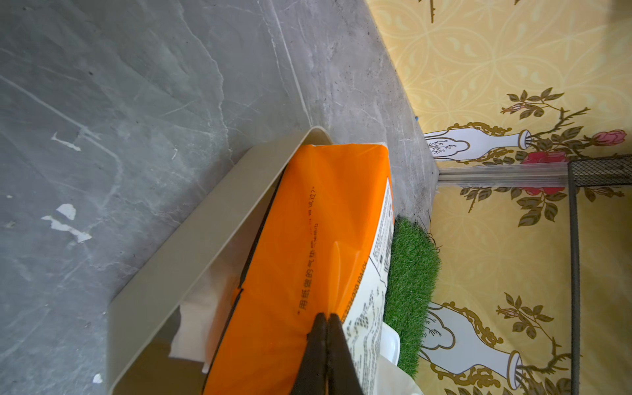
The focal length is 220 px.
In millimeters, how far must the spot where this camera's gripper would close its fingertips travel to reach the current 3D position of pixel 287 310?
21

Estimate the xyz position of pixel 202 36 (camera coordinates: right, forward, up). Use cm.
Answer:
(-10.2, 18.8, 12.8)

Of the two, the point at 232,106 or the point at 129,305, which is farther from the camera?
the point at 232,106

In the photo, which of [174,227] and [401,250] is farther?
[401,250]

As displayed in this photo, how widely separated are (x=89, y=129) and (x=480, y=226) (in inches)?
27.92

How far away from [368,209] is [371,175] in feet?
0.076

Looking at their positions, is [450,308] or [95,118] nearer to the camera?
[95,118]

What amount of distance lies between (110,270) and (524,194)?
0.751 m

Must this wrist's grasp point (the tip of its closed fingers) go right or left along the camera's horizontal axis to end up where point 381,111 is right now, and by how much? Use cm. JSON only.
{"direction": "right", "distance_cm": 11.0}

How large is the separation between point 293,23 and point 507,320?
642mm

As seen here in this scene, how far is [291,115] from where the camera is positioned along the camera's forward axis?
261 millimetres

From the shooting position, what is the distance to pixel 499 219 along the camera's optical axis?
1.811ft

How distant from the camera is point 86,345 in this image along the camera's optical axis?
14.6 centimetres

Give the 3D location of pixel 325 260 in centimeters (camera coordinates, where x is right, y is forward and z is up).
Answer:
(0.2, 10.9, -2.9)

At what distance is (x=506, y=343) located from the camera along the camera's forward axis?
0.457 meters

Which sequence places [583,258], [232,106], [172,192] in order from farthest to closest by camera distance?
[583,258] > [232,106] > [172,192]

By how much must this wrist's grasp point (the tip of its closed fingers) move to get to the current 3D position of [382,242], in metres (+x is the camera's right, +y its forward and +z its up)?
(0.036, 0.039, 0.026)

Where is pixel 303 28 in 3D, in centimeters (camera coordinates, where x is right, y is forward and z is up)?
(-2.3, 26.7, 19.0)

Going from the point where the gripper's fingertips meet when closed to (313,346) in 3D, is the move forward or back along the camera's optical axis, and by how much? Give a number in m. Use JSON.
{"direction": "back", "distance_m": 0.021}

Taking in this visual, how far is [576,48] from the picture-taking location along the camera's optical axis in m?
0.349

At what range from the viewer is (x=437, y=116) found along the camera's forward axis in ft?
1.781

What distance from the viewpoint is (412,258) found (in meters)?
0.486

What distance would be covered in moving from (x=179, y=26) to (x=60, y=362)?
231mm

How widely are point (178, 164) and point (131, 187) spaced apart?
0.034 metres

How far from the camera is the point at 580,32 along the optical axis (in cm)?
33.2

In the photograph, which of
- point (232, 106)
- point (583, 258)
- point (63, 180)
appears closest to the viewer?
point (63, 180)

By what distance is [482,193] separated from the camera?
59.9 cm
